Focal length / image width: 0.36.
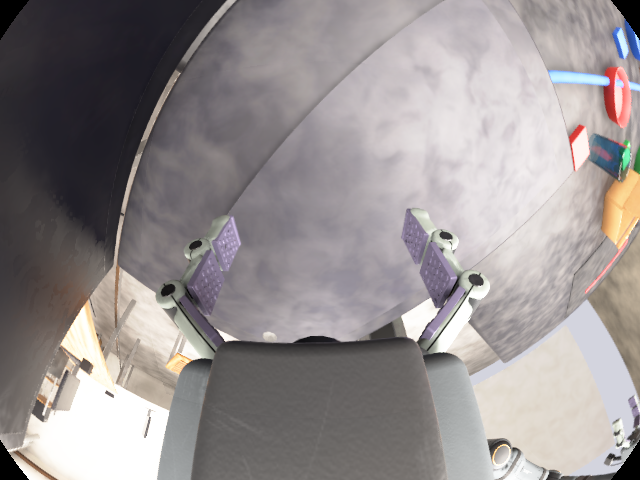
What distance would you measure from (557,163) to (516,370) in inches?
211.27

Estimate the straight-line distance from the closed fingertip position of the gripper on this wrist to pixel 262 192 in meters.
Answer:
0.084

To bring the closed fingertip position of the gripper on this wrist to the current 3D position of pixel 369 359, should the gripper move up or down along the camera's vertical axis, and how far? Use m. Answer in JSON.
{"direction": "down", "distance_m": 0.025}

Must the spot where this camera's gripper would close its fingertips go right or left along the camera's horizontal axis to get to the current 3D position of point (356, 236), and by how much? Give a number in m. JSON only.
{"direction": "right", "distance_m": 0.036}

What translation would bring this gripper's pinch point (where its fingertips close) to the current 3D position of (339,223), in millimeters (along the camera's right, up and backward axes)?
(19, 6, -77)

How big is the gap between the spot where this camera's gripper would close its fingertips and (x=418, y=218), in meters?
0.059

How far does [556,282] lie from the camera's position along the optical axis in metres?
0.330

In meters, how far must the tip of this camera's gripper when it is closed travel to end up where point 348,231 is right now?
0.087

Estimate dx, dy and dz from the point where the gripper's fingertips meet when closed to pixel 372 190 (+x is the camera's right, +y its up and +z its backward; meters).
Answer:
(0.047, 0.035, -0.056)

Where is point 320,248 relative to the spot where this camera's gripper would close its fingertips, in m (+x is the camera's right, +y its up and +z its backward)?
(0.000, -0.018, -0.094)

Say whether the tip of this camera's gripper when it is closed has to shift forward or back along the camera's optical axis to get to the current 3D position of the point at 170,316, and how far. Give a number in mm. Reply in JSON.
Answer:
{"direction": "back", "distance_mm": 58}

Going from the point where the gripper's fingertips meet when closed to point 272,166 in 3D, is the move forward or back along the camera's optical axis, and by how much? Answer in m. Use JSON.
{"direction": "forward", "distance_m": 0.043}

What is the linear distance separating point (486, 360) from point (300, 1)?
159.71 inches

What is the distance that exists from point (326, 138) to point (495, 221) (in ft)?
0.706

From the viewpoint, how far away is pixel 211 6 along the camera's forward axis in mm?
88

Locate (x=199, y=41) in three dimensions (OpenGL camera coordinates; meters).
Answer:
(-0.108, 0.178, -0.128)

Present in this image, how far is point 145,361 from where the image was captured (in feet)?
8.408

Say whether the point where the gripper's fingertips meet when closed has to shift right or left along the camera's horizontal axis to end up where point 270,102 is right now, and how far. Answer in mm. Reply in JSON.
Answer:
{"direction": "left", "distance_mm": 39}

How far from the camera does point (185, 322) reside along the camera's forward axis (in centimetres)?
7.6

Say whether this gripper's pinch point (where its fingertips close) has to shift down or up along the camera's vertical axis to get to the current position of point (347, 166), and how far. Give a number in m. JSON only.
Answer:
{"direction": "up", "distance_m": 0.053}
